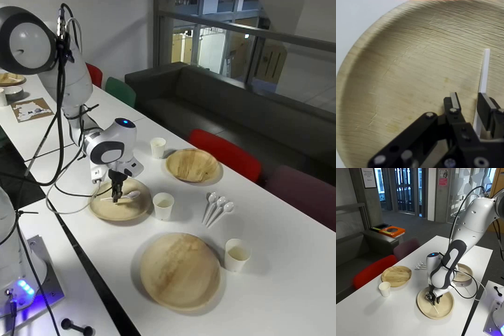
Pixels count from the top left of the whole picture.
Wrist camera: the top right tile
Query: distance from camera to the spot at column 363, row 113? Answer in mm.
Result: 186 millimeters
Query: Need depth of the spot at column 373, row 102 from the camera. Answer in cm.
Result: 18.7 centimeters
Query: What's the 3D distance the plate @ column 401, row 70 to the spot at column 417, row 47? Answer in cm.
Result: 2.9 centimeters
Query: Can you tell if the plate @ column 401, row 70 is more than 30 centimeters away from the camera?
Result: nope
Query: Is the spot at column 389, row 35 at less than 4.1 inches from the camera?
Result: nope
